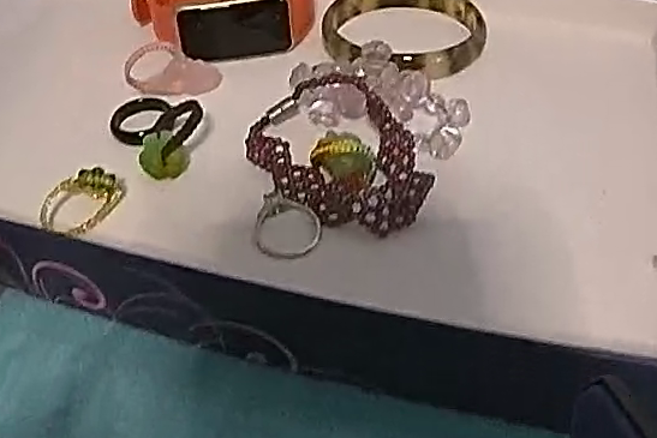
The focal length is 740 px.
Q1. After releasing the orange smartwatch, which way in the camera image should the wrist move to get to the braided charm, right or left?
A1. right

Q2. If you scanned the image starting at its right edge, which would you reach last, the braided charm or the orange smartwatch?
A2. the orange smartwatch

